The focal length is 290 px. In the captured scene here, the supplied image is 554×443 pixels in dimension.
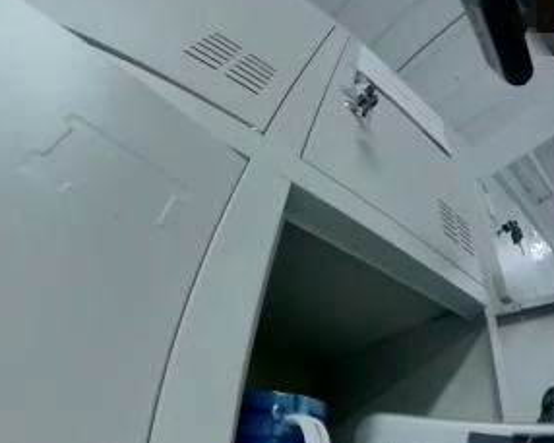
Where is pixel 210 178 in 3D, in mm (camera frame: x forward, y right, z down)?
(170, -35, -23)

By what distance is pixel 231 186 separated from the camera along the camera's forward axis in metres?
0.177

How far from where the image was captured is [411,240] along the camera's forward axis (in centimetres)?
23.9

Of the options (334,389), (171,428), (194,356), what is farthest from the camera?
(334,389)

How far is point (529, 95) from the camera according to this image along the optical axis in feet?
3.883

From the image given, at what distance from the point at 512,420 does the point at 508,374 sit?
0.050 metres

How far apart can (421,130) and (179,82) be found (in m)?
0.368

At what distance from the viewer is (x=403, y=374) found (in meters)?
0.331

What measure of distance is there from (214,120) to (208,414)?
0.169 meters

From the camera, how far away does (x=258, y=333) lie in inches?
17.90

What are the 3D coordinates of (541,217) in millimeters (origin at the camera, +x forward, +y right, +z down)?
(3734, 4350, -397)

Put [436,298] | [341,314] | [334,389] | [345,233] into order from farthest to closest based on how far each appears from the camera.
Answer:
[334,389] → [341,314] → [436,298] → [345,233]

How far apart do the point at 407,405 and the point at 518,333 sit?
0.576 feet

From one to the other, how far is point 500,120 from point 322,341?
1.583 m

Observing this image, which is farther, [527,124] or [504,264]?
[527,124]

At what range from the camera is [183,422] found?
0.095m

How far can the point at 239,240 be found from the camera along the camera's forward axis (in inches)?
6.19

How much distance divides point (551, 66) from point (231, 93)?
1.811m

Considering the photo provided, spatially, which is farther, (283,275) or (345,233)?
(283,275)

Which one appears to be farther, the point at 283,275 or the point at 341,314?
the point at 341,314

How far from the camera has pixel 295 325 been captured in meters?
0.411

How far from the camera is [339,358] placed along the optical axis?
48.6 centimetres

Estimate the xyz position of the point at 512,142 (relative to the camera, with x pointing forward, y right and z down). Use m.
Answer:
(1.304, 1.210, -0.537)
